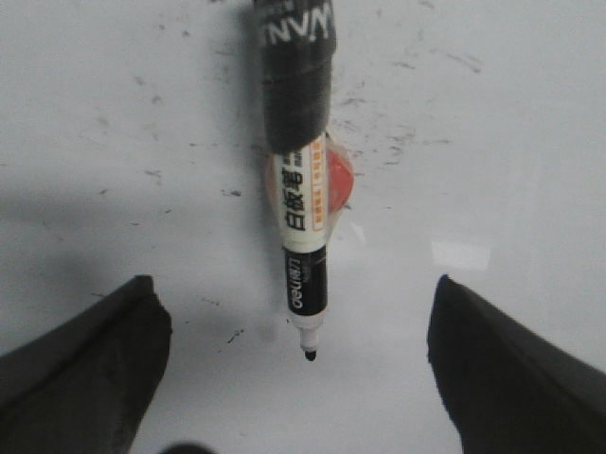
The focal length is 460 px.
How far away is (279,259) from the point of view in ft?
0.605

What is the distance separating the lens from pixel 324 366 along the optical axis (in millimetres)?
221

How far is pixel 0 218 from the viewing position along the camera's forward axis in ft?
0.582

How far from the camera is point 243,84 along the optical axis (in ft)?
0.482

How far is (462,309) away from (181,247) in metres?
0.117

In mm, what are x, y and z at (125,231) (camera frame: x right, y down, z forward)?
(-68, 10, 179)

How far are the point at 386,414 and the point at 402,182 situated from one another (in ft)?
0.457

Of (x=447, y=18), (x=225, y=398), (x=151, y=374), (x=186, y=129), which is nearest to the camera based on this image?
(x=151, y=374)

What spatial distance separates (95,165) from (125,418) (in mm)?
98

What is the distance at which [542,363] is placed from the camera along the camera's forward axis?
7.5 centimetres

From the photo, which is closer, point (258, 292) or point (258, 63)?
point (258, 63)

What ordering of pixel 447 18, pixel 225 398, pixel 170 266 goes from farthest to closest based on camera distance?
pixel 225 398
pixel 170 266
pixel 447 18

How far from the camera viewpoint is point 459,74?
0.469 ft

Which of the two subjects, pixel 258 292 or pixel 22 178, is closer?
pixel 22 178

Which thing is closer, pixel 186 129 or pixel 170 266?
pixel 186 129

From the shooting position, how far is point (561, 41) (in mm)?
137

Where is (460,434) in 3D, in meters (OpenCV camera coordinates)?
(0.033, 0.048, 0.098)

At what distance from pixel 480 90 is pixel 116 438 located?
0.438 feet

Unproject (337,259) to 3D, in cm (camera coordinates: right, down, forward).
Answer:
(1.3, 2.1, 18.3)

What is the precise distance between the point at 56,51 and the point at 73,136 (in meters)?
0.028

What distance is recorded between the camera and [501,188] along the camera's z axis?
16.4cm

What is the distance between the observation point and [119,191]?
0.169m
